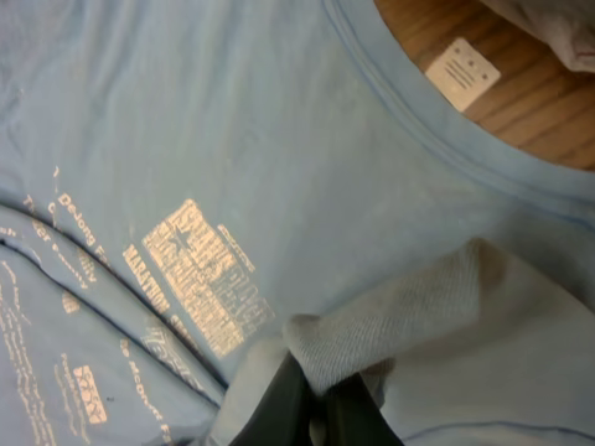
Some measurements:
(1) Depth order question: does the point at (517, 258) come after the point at (223, 402) going away from the camera?
Solution: no
(2) What's the depth of the point at (155, 259) in this frame in inches?
Solution: about 10.3 inches
(3) The point at (355, 140) is how far from the camera in inches?
Solution: about 7.9 inches
(4) What depth would a depth sensor at the camera report for the point at (136, 226) in inches?
Solution: about 10.6 inches
(5) The point at (526, 410) is how far from the camera in inches?
Solution: about 6.3 inches
(6) I'm wondering how far the point at (155, 259) is from the point at (136, 226). In inches, please.
Solution: about 1.0 inches
(7) How far does the point at (565, 174) lie from the point of view of this shot in inches?
Solution: about 6.3 inches
